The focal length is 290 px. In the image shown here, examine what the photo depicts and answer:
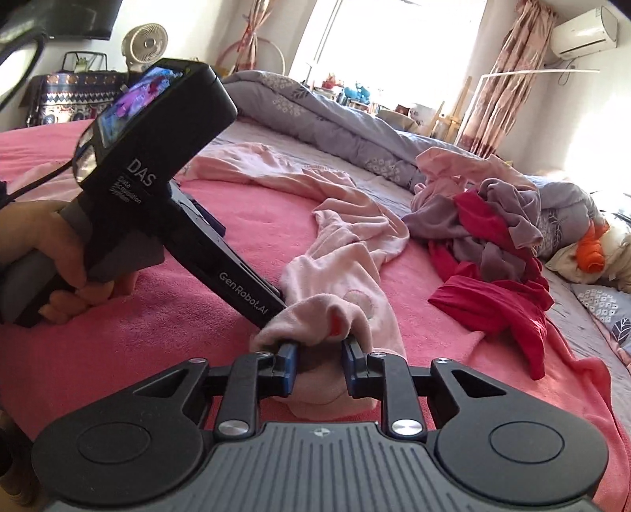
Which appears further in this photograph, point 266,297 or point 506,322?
point 506,322

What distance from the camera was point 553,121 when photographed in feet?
5.21

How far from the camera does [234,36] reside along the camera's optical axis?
6.723 ft

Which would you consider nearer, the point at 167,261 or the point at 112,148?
the point at 112,148

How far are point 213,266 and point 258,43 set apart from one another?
2895mm

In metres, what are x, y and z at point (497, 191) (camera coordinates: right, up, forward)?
(0.270, 0.122, 0.390)

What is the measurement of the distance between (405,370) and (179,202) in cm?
11.8

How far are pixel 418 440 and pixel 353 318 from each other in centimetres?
7.3

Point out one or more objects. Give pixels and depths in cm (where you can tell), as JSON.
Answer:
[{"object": "grey flowered quilt", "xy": [335, 117], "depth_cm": 98.1}, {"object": "air conditioner", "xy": [583, 29]}, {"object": "fan", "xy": [144, 41]}]

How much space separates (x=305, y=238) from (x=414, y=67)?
2984mm

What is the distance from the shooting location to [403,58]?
2.35 meters

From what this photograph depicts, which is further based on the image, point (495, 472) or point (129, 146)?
point (129, 146)

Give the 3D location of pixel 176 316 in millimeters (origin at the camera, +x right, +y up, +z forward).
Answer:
(-92, -29, 168)

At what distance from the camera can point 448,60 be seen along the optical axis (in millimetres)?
2139

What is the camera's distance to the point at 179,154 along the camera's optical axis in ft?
0.35

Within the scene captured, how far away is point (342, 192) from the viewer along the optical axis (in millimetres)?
482

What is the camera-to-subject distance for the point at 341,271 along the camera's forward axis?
230 millimetres

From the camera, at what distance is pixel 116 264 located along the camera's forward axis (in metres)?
0.14
